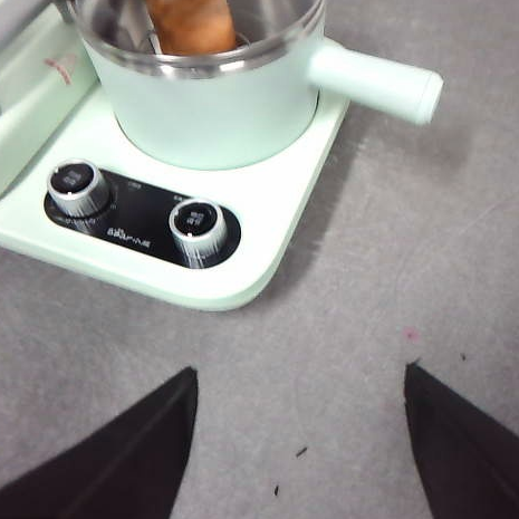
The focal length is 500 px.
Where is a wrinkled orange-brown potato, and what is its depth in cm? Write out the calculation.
Location: (191, 20)
Opposite edges: (154, 25), (233, 25)
Size in pixels = 233 - 154 = 79 px
True size ~ 4.9 cm
Distance = focal length * true size / size in pixels = 500 * 4.9 / 79 = 31.0 cm
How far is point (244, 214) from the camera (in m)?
0.33
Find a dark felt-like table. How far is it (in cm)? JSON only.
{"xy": [512, 276], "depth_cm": 37.1}
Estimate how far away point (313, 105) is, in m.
0.36
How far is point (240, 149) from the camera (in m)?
0.34
